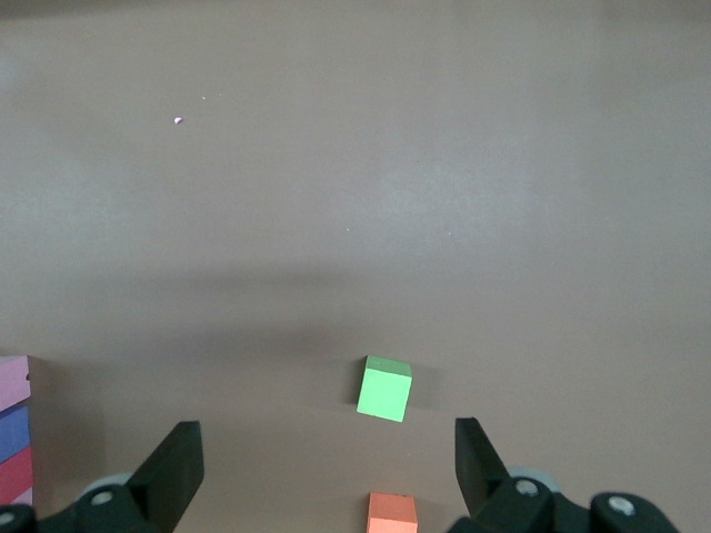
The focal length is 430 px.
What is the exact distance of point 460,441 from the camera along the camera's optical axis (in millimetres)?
142

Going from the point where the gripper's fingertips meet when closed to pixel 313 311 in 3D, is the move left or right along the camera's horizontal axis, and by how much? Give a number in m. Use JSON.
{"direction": "left", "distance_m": 0.050}

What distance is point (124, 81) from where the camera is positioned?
56.9cm

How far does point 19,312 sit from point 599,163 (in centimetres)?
82.3

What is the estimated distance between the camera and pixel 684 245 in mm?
576

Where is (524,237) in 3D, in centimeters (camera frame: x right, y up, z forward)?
(22.5, 4.2, 57.9)

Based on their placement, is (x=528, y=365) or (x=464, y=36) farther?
(x=528, y=365)

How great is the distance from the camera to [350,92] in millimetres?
566

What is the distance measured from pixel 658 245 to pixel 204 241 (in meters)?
0.616

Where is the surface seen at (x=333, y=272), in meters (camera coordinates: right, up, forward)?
(-0.033, -0.006, 0.587)

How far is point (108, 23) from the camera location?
563 millimetres

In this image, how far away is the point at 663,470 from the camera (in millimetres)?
604

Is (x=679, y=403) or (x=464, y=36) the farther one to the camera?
(x=679, y=403)

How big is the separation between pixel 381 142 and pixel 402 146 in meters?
0.028

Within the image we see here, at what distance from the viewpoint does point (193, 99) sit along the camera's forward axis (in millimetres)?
570

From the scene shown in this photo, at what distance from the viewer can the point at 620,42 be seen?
0.554 metres

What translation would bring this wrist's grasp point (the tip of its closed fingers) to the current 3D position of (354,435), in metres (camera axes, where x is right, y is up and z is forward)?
(0.006, -0.177, 0.443)

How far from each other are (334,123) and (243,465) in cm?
49.5

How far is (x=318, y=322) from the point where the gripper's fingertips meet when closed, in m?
0.432

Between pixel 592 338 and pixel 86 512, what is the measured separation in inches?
24.68

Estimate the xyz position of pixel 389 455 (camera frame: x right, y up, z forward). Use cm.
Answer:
(4.4, -26.7, 60.8)

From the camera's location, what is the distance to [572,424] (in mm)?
601

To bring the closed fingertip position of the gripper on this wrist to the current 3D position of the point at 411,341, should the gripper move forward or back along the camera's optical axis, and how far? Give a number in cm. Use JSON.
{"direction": "forward", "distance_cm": 43.0}

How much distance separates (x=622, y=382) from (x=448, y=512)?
1.009 ft
